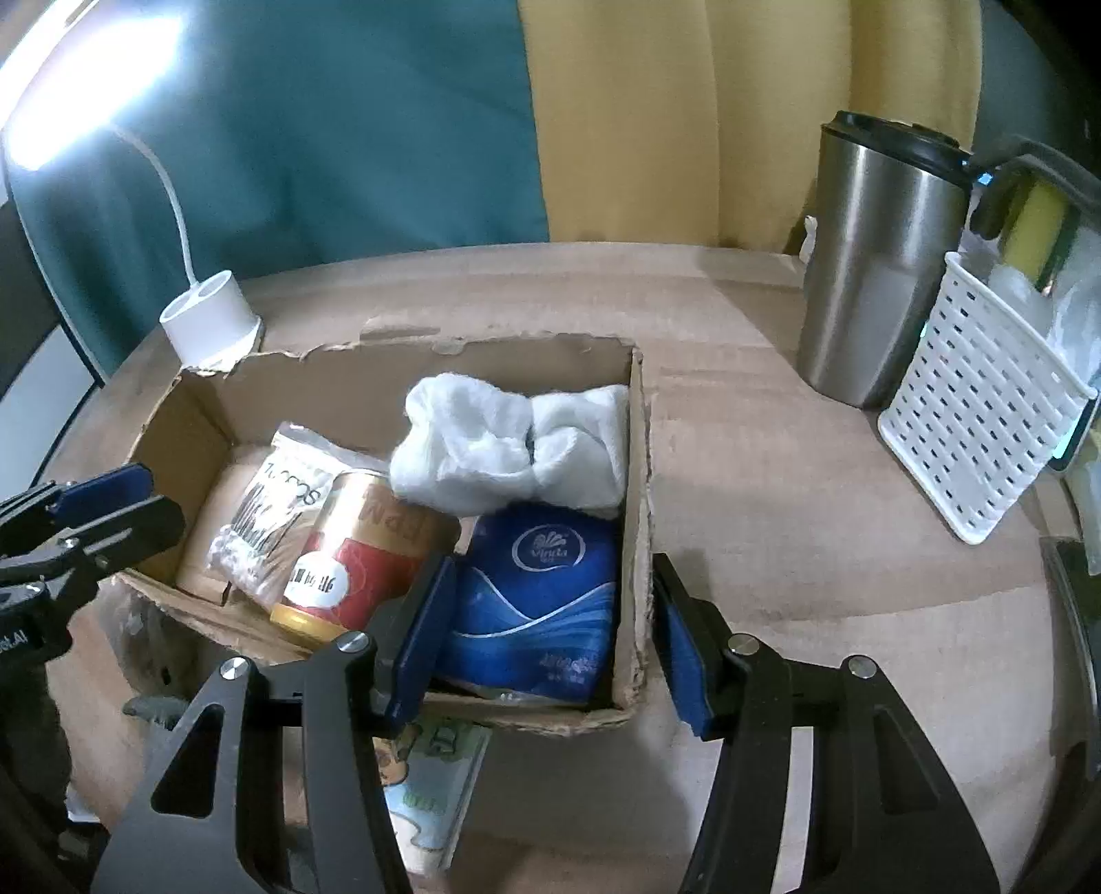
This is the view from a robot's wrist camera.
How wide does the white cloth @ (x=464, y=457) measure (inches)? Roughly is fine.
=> approximately 2 inches
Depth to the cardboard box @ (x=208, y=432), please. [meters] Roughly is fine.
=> approximately 0.21 meters
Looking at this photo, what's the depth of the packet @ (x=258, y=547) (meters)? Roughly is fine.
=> approximately 0.15 meters
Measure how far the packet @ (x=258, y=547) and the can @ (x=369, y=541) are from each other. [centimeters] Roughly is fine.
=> approximately 7 centimeters
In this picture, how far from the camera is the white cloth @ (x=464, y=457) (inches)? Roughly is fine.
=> approximately 6 inches
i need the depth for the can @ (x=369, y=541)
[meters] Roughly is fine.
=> approximately 0.13 meters
